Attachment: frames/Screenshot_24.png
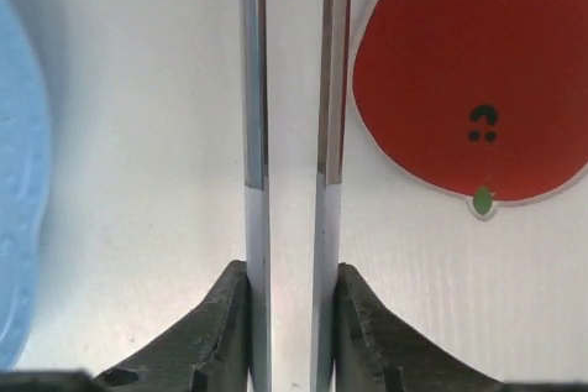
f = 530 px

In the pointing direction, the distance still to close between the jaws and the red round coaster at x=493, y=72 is 58 mm.
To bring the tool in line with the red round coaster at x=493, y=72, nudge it right.
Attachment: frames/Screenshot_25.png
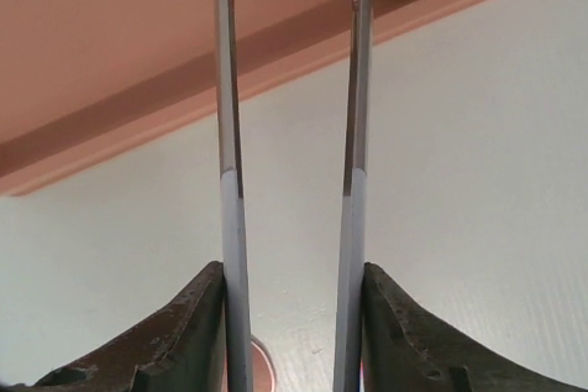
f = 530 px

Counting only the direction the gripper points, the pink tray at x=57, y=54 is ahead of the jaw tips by 142 mm.
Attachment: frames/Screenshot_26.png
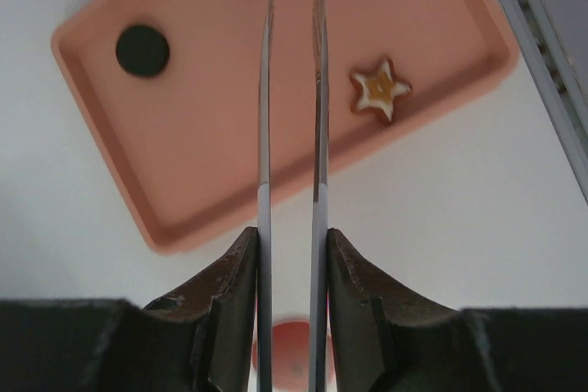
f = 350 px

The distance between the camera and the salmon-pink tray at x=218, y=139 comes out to 318 mm.
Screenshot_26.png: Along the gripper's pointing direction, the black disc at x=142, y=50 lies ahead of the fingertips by 214 mm.
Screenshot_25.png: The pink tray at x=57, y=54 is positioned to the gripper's left.
